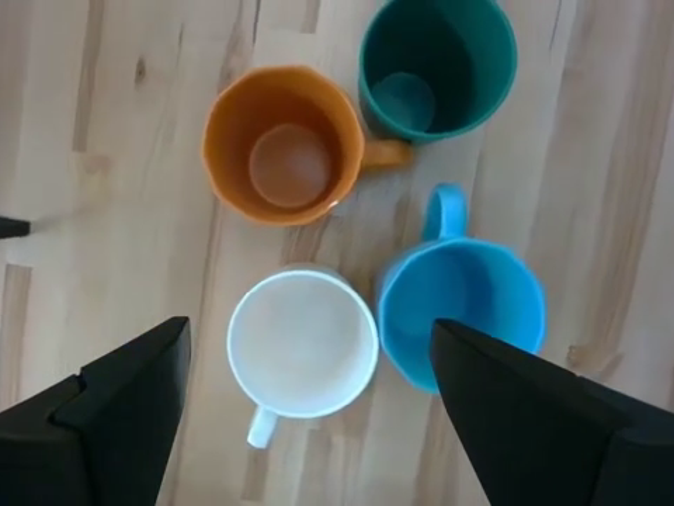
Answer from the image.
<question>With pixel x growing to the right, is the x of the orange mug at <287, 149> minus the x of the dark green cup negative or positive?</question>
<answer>Negative</answer>
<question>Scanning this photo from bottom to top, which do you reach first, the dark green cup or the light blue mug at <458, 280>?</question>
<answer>The light blue mug</answer>
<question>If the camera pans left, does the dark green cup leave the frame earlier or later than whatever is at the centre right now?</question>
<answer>Earlier</answer>
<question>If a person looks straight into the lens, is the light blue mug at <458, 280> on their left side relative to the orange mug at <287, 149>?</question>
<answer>Yes</answer>
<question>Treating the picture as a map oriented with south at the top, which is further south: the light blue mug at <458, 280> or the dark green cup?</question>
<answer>The dark green cup</answer>
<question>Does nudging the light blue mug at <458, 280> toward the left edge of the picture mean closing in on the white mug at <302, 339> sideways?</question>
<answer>Yes</answer>
